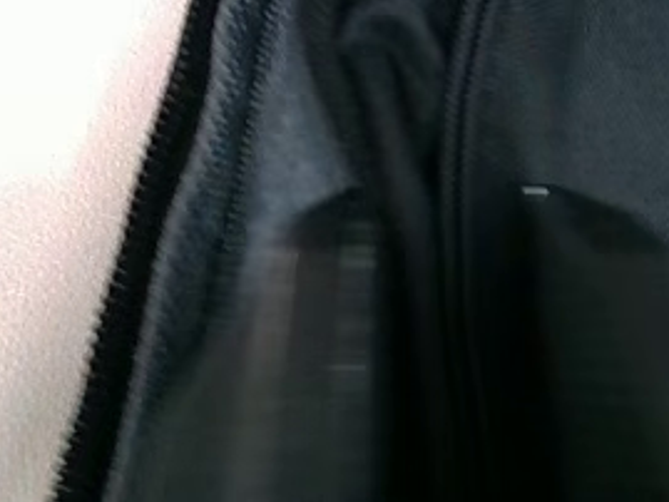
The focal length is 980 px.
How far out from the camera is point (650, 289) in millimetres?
76

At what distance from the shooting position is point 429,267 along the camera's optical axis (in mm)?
88

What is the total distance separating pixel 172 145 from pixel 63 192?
0.013m

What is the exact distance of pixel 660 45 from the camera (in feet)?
0.366

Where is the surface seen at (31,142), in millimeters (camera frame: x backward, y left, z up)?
(-106, 33, 12)

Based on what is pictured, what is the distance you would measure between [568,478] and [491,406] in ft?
0.045

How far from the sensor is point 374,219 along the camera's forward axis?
3.20 inches

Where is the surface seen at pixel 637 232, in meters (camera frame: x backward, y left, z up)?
(-0.084, -0.026, 0.002)

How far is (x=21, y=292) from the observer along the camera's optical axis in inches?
4.09

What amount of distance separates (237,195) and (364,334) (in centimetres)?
2.9

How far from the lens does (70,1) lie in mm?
109

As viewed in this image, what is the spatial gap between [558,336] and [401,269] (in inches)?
0.67

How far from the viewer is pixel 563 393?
0.233 ft

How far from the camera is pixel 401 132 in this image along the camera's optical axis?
0.093 metres

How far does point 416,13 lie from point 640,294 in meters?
0.039

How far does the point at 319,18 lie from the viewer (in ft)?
0.320

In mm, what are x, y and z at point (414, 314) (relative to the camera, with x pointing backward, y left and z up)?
(-86, -7, -5)

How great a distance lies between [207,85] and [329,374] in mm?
43
